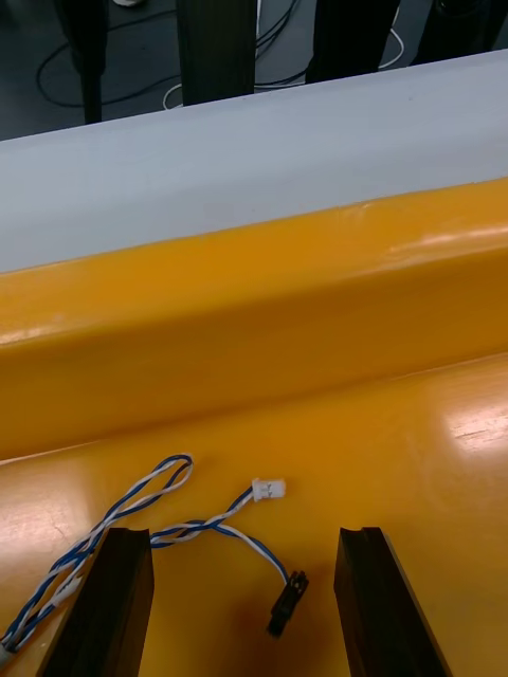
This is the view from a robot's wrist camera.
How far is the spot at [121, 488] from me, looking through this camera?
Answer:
It's 120 millimeters away.
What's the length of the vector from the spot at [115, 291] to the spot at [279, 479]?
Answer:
Best guess: 75 millimeters.
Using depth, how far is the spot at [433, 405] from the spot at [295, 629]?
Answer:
roughly 73 millimeters
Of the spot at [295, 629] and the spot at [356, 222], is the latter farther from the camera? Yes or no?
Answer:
no
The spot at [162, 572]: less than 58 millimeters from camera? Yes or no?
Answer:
no
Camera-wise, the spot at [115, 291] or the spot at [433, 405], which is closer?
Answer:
Looks like the spot at [115, 291].
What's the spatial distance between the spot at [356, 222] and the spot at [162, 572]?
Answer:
Somewhere around 102 millimeters.
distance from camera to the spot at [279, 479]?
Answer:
It's roughly 119 millimeters from the lens.
